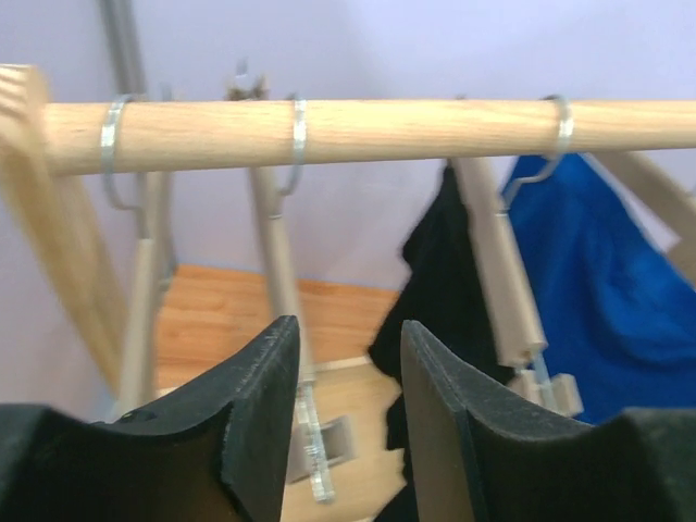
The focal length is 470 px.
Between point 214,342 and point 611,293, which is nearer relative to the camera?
point 611,293

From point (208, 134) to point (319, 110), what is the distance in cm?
4.8

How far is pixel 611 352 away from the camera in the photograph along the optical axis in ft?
1.38

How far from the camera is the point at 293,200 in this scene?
74.7cm

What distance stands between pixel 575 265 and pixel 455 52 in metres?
0.30

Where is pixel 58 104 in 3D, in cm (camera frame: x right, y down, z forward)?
(-10.9, -5.9, 17.5)

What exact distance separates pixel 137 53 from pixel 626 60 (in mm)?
596

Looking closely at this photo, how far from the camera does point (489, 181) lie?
317 mm

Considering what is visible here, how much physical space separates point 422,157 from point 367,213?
53.8 cm

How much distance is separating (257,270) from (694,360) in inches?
26.49

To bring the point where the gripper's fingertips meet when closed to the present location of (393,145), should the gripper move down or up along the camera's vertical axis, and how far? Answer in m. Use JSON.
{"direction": "up", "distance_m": 0.072}

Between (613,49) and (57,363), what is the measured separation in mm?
749

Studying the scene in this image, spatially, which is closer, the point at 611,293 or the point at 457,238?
the point at 457,238

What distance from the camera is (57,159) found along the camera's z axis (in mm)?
173

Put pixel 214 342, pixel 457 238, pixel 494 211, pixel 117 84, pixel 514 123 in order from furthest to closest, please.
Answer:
1. pixel 214 342
2. pixel 117 84
3. pixel 457 238
4. pixel 494 211
5. pixel 514 123

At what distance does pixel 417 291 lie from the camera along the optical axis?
43.6 centimetres

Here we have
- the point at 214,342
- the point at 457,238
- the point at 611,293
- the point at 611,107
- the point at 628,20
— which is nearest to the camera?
the point at 611,107

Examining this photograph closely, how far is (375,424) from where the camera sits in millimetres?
700

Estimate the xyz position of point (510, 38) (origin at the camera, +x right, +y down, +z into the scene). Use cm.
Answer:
(19.1, -26.2, 55.2)

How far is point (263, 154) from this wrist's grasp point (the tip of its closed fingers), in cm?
8.7

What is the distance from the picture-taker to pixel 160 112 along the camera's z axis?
182 mm

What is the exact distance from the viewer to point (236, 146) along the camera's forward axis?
0.19 meters

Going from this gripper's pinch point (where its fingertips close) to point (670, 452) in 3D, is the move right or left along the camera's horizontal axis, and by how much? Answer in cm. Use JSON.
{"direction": "right", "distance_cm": 2.4}

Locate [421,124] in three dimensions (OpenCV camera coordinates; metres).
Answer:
(0.033, -0.062, 0.213)

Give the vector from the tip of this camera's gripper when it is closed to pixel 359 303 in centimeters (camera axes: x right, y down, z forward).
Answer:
(2.2, 5.8, 70.5)

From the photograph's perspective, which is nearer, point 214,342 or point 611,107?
point 611,107

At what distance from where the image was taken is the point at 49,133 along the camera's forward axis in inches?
6.67
